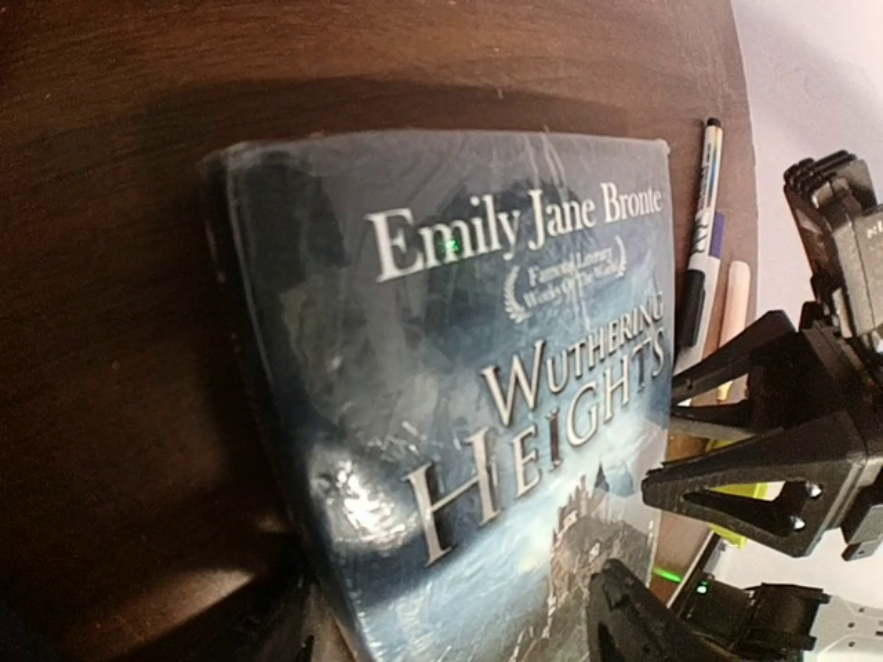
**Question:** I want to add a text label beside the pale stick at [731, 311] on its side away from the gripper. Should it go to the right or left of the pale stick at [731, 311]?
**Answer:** Right

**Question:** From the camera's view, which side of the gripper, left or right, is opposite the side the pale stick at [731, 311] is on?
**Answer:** Left

